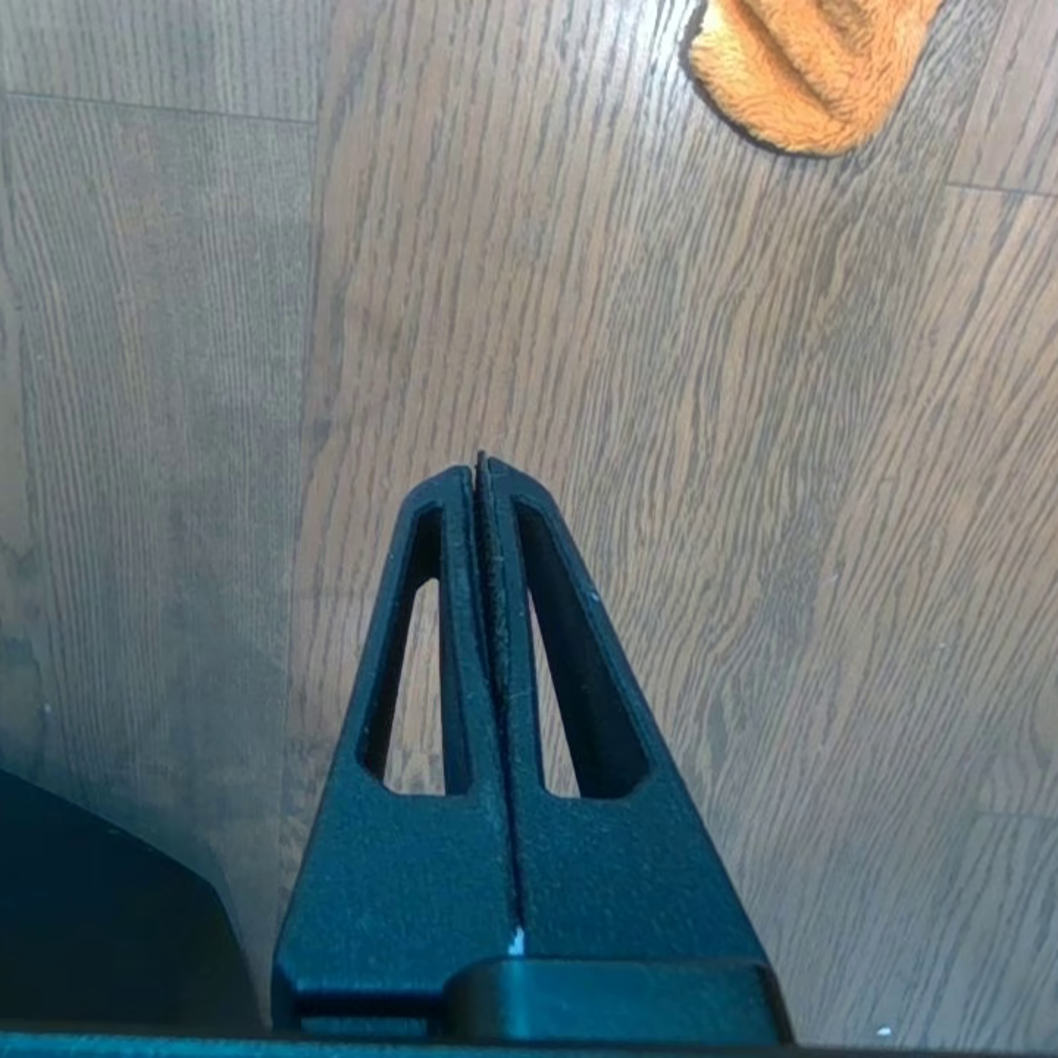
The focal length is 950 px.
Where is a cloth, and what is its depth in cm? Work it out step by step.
Position in the image: (808, 66)
Edge pixels: (692, 78), (910, 78)
Apparent size = 910 - 692 = 218 px
True size ≈ 7.3 cm
Depth = focal length * true size / apparent size = 950 * 7.3 / 218 = 31.8 cm
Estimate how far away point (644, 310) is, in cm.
39.8
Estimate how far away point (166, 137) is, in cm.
38.0
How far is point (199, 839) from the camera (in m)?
0.545
